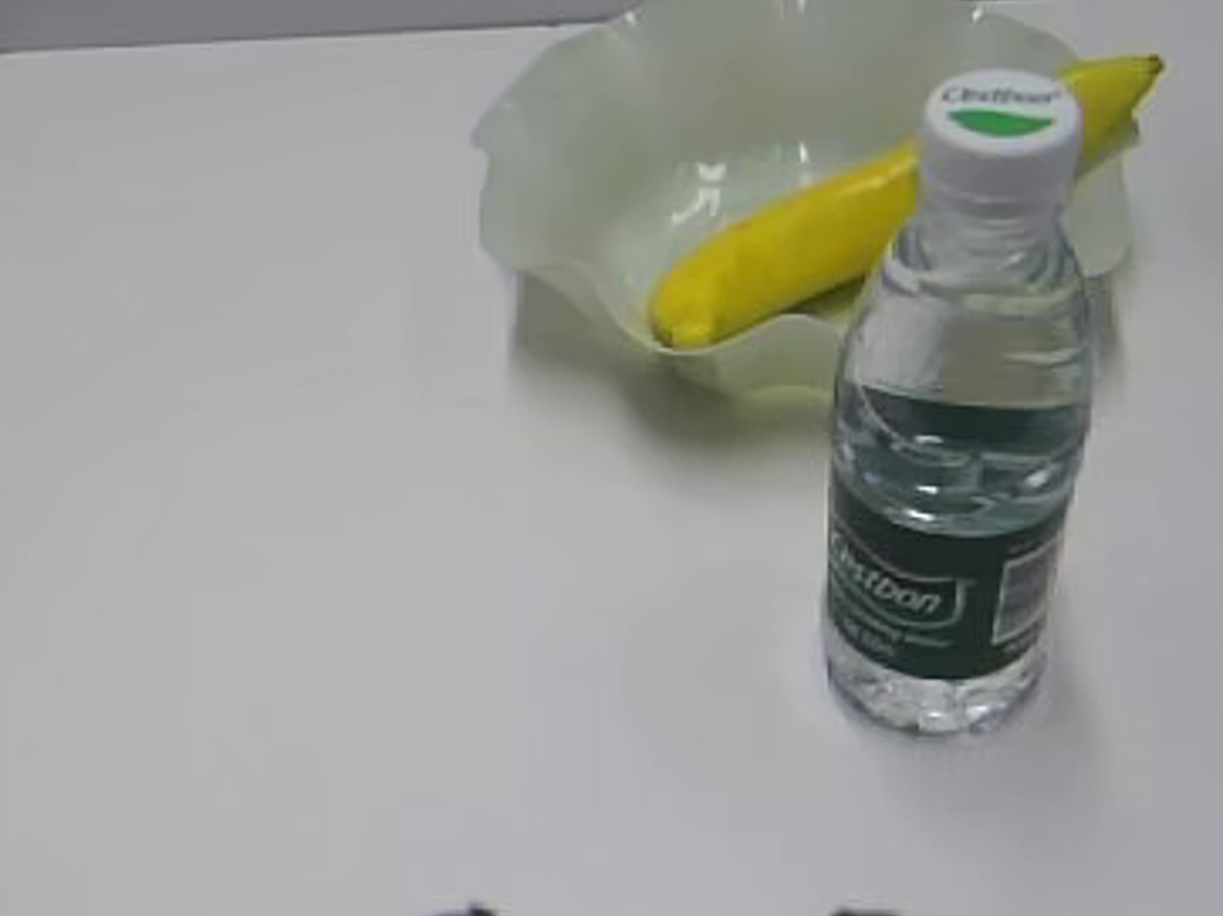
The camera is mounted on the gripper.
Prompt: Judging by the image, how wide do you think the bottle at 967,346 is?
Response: About 55mm

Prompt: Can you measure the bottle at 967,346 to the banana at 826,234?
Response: About 199mm

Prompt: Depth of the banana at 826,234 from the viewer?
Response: About 538mm

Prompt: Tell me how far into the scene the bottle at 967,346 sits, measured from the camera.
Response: About 349mm

